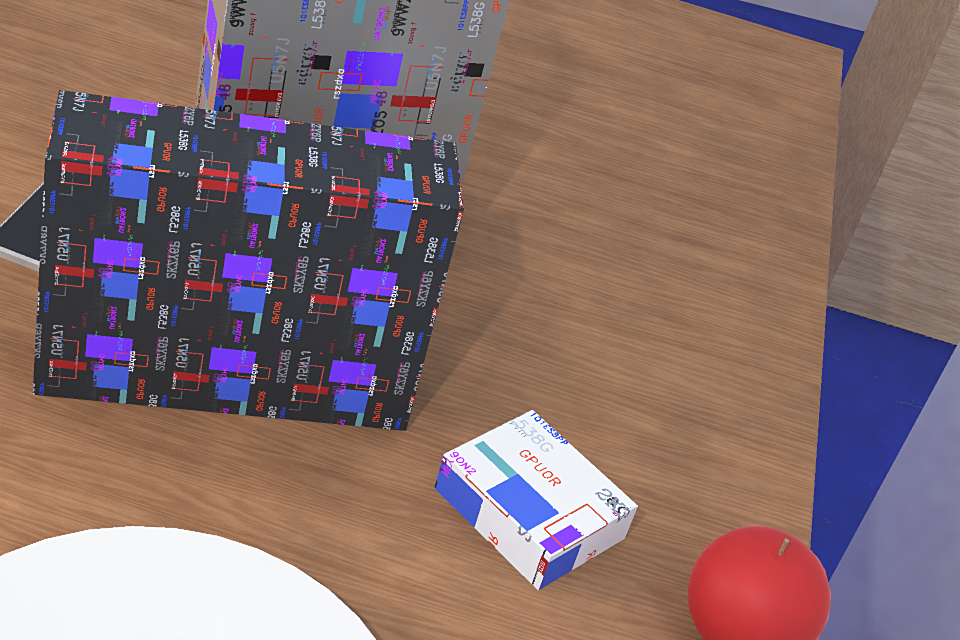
Prompt: is the surface at column 57, row 271 more distant from the lens than the surface at column 824, row 145
Return JSON.
Response: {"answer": false}

Prompt: What's the depth of the box at column 239, row 262 in this frame? (in centimeters) Return JSON.
Response: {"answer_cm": 83.4}

Prompt: I'm checking: the surface at column 341, row 379 further than 40 centimetres from the camera? Return JSON.
Response: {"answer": true}

